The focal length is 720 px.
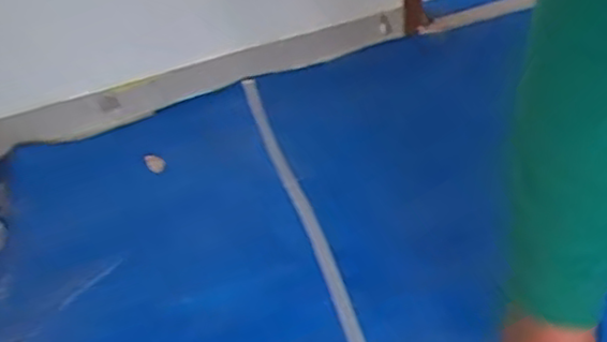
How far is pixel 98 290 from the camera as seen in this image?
1.325 metres

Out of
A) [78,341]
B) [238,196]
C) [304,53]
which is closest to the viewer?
[78,341]

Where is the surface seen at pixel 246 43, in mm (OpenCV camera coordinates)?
(-124, -278, 1566)

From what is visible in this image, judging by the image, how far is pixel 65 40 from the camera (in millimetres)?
1328

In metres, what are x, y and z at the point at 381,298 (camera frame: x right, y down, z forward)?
(0.138, 0.225, 1.271)

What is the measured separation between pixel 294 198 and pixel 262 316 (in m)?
0.261

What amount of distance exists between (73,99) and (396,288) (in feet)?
2.528

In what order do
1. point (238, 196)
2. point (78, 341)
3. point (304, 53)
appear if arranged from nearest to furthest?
point (78, 341), point (238, 196), point (304, 53)

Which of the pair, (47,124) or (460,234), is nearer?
(460,234)

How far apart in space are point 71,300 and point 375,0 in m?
0.885

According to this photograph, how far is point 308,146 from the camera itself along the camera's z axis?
4.967 ft

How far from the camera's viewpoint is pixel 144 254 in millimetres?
1368

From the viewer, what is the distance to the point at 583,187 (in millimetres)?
353

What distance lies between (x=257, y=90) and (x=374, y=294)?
1.853 feet

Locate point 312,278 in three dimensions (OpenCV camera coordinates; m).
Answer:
(0.017, 0.192, 1.302)

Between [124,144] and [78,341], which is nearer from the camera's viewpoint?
[78,341]

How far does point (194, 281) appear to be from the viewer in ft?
4.318

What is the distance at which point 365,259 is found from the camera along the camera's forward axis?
4.357ft

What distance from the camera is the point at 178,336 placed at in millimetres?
1236

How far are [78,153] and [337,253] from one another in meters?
0.608

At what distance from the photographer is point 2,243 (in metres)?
1.392

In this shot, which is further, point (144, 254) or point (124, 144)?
point (124, 144)

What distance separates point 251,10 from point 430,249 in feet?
1.932
